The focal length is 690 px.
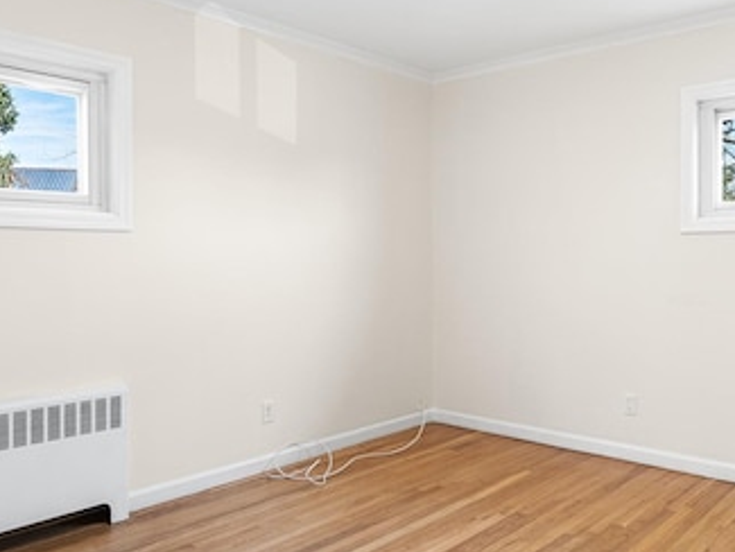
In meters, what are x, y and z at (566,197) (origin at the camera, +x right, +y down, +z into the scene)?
(1.27, -0.49, 4.24)

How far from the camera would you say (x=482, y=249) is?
471 cm

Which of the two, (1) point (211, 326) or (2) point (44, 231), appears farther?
(1) point (211, 326)

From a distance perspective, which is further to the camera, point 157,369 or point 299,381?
point 299,381

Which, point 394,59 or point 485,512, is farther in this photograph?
point 394,59

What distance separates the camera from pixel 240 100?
3846mm

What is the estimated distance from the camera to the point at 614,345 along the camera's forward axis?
158 inches

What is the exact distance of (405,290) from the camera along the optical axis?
483cm

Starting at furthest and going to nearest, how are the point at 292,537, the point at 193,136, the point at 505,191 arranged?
the point at 505,191 > the point at 193,136 > the point at 292,537

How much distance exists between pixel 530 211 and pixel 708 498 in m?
2.01

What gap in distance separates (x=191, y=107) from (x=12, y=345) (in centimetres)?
142

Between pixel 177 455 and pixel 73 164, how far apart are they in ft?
4.99

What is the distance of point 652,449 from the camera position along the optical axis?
3.86 meters

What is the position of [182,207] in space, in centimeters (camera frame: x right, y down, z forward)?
(-93, -35, 361)

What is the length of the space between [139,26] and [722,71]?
302cm

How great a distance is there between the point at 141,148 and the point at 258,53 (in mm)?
928

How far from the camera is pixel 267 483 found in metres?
3.80

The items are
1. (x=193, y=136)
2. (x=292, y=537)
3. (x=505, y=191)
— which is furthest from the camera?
(x=505, y=191)

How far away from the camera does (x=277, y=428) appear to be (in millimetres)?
4041

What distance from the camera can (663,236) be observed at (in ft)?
12.4

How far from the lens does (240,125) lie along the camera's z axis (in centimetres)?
385

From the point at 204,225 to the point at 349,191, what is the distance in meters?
1.09

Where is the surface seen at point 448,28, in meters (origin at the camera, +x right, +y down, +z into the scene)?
(0.49, -1.44, 3.96)
